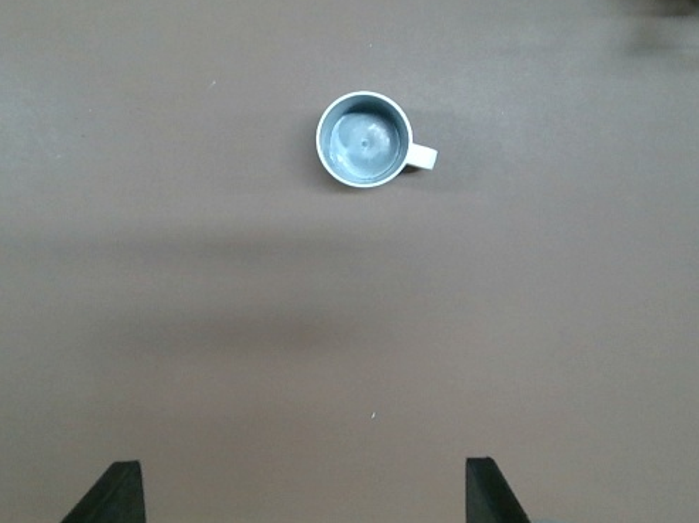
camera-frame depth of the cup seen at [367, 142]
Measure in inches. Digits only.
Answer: 21.9
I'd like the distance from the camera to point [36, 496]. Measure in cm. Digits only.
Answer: 65.9
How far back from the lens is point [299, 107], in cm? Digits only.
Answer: 56.5
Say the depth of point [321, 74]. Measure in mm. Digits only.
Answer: 558
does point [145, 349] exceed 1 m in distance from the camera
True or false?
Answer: false
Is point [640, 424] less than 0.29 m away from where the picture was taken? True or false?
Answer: false
